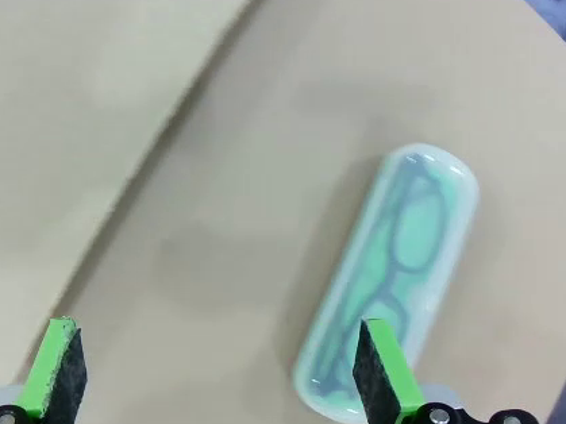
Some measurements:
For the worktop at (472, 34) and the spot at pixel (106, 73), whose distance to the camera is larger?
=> the worktop at (472, 34)
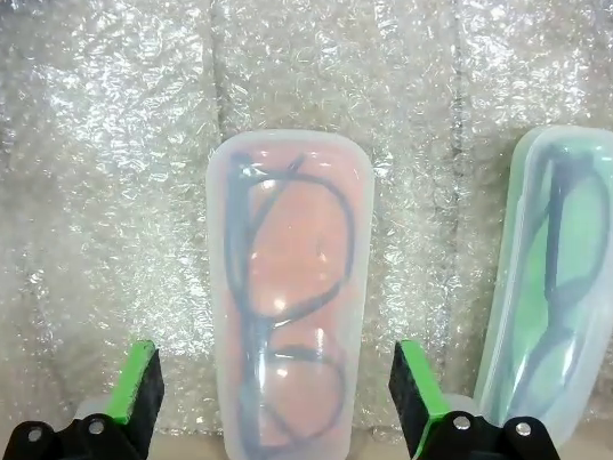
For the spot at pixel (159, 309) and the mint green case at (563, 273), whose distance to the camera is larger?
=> the spot at pixel (159, 309)
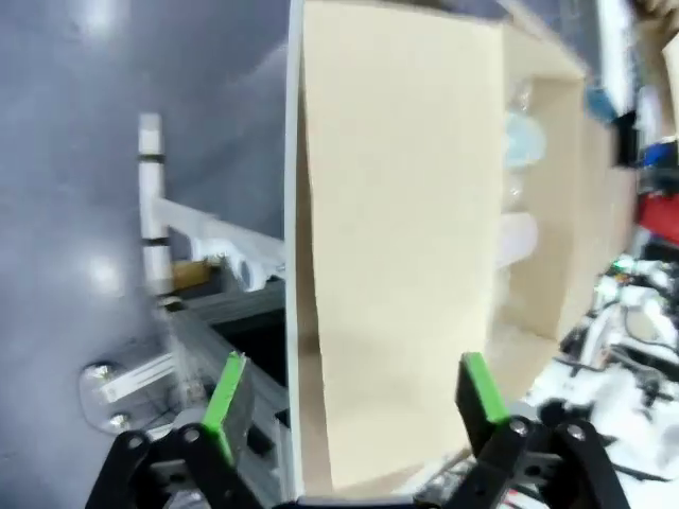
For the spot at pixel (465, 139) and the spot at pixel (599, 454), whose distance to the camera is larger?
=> the spot at pixel (465, 139)
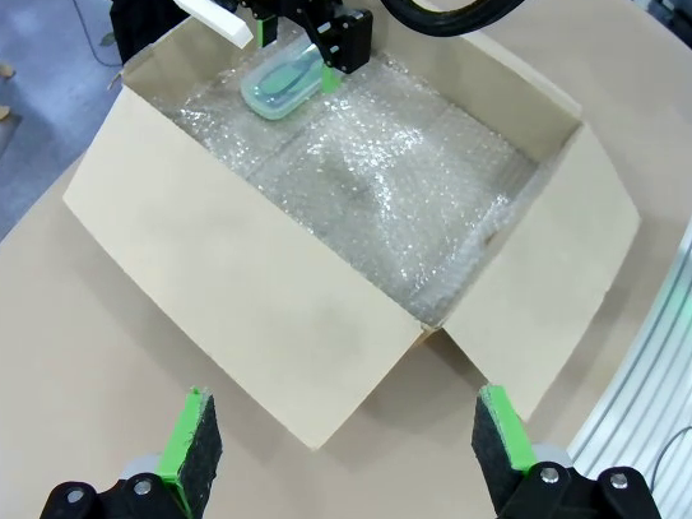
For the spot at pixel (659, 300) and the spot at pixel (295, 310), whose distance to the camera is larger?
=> the spot at pixel (659, 300)
